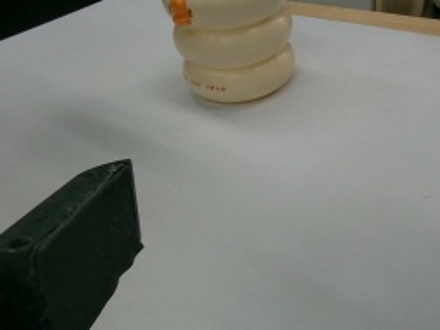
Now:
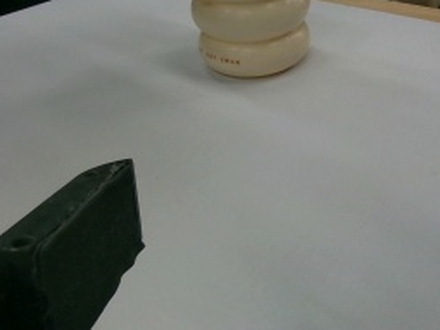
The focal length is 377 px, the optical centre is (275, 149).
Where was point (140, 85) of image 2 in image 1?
[126, 116]
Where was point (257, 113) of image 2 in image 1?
[246, 140]
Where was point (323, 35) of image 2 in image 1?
[308, 53]
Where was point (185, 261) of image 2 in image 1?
[178, 307]
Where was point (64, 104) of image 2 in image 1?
[50, 140]
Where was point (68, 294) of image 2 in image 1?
on the gripper
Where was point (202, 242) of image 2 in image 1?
[195, 285]
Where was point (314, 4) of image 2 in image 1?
[298, 21]
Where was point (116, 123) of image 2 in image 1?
[103, 158]
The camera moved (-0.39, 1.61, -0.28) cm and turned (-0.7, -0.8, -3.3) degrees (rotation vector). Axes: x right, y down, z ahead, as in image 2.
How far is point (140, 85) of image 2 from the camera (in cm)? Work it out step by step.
Same point in image 1: (126, 116)
Lens distortion: small
With the camera's turn undone = (126, 116) rotated by (0.7, 0.8, 3.3) degrees = (134, 103)
Shift in y = 103 - 85 = 18 px
Pixels from centre = 103 - 149 = -46 px
Depth = (focal length × move down - pixels from centre × move ahead) / shift = (377 × 1.61 - (-46) × (-0.28)) / 18 = (606.97 - 12.88) / 18 = 594.09 / 18 = 33.0 cm
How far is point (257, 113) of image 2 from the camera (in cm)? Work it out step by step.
Same point in image 1: (246, 140)
Lens distortion: small
With the camera's turn undone = (246, 140) rotated by (0.7, 0.8, 3.3) degrees = (252, 134)
Shift in y = 134 - 113 = 21 px
Pixels from centre = 134 - 149 = -15 px
Depth = (focal length × move down - pixels from centre × move ahead) / shift = (377 × 1.61 - (-15) × (-0.28)) / 21 = (606.97 - 4.2) / 21 = 602.77 / 21 = 28.7 cm
